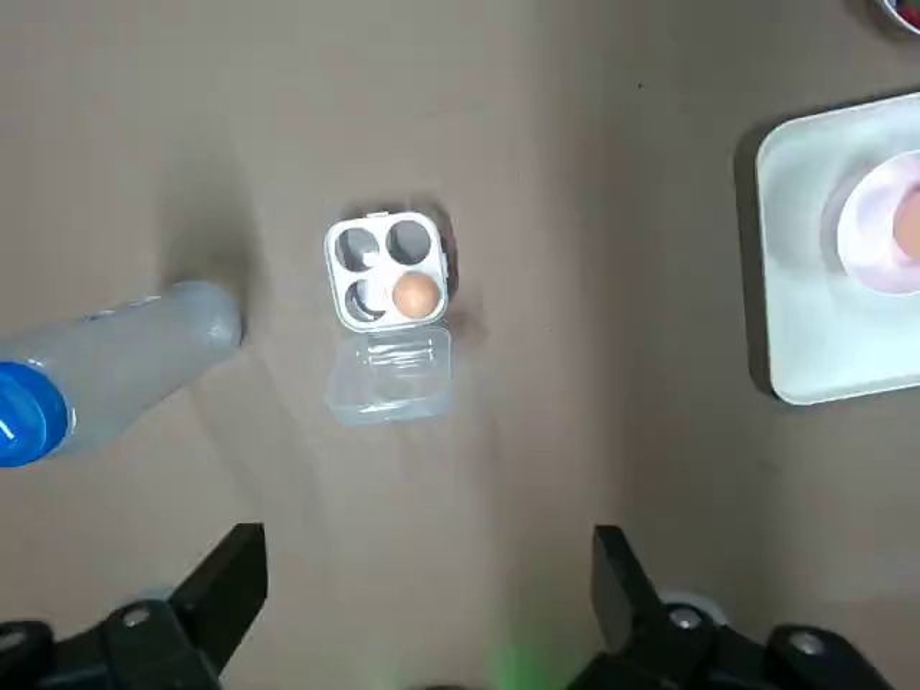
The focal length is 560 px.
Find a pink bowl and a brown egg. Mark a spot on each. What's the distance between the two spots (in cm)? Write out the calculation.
Pink bowl: pixel (873, 259), depth ≈ 48.3 cm
Brown egg: pixel (417, 293), depth ≈ 48.3 cm
Offset across the image ≈ 39.9 cm
Depth offset = 48.3 - 48.3 = 0.0 cm
Distance = √(offset across the image² + depth offset²) = √(39.9² + 0.0²) = 39.9 cm
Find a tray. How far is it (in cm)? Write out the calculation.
Location: (841, 341)
Edge pixels: (838, 111), (838, 398)
Size in pixels = 398 - 111 = 287 px
Actual size ≈ 26.7 cm
Distance from the camera = focal length · actual size / size in pixels = 560 · 26.7 / 287 = 52.1 cm
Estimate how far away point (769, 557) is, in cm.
59.8
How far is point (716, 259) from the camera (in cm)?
51.7
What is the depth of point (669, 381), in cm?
55.1
